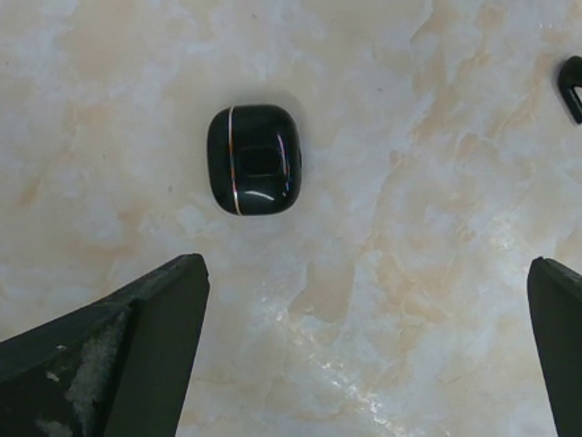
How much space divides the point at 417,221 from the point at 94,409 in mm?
211

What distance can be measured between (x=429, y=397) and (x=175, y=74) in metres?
0.212

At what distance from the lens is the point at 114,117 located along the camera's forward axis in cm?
31.1

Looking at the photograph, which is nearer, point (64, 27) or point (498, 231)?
point (498, 231)

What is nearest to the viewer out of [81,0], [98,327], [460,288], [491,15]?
[98,327]

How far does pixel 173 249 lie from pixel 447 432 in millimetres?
173

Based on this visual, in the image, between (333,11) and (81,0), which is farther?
(81,0)

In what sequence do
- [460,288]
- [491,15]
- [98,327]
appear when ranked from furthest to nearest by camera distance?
[460,288]
[491,15]
[98,327]

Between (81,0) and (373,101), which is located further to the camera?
(81,0)

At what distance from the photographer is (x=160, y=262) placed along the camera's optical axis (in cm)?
31.7

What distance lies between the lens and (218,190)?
0.924ft

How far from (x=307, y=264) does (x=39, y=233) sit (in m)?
0.150

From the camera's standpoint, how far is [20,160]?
327mm

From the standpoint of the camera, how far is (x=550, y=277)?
0.409 ft

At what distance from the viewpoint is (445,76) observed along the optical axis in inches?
10.60

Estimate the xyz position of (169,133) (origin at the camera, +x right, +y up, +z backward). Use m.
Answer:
(-0.062, 0.044, -0.305)

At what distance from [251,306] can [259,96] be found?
0.359 ft

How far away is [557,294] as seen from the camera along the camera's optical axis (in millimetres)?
120

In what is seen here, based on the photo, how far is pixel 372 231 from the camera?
0.945 ft

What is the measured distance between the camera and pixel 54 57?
0.314 meters

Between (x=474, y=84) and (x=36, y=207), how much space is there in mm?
241

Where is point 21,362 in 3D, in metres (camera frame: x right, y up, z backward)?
(-0.038, -0.020, -0.086)

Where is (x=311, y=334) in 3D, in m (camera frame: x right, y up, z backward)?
(0.012, -0.061, -0.303)
